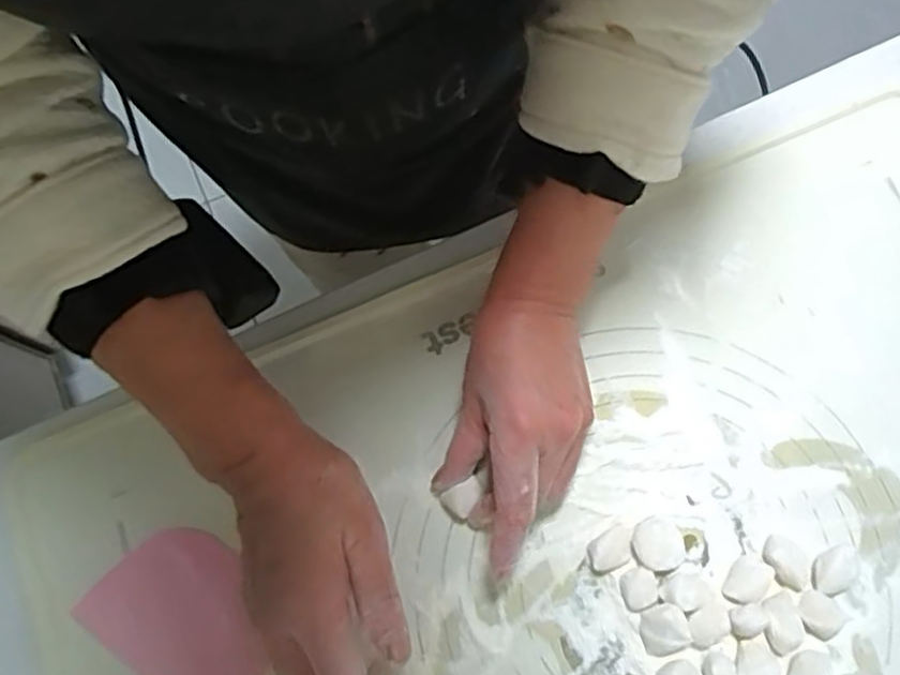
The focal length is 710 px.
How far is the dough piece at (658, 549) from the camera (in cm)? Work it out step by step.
Endpoints: (658, 518), (658, 574)
Physical span ~ 3.2 cm
Span in the image = 574 - 518 = 56 px
Depth = focal length * physical span / span in the image = 710 * 3.2 / 56 = 40.6 cm
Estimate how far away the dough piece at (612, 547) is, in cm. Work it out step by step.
Endpoints: (610, 528), (610, 573)
Physical span ~ 2.5 cm
Span in the image = 573 - 528 = 45 px
Depth = focal length * physical span / span in the image = 710 * 2.5 / 45 = 39.4 cm
